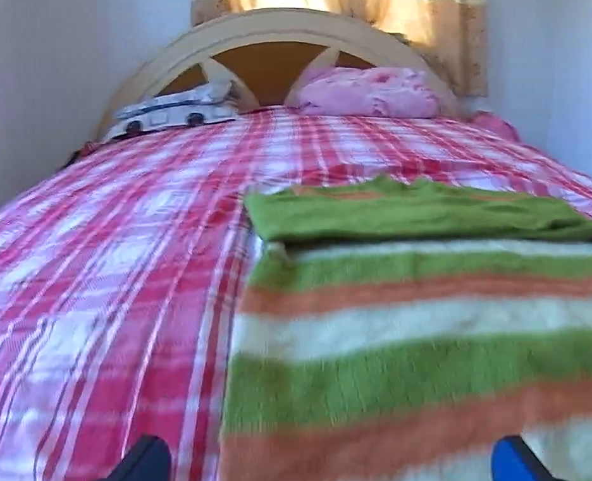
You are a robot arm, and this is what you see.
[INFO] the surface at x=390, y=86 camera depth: 148 centimetres
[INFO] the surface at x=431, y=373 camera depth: 20 centimetres
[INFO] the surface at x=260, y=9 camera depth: 167 centimetres
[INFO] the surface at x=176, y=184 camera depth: 62 centimetres
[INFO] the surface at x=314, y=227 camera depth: 37 centimetres
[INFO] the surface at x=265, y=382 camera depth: 20 centimetres
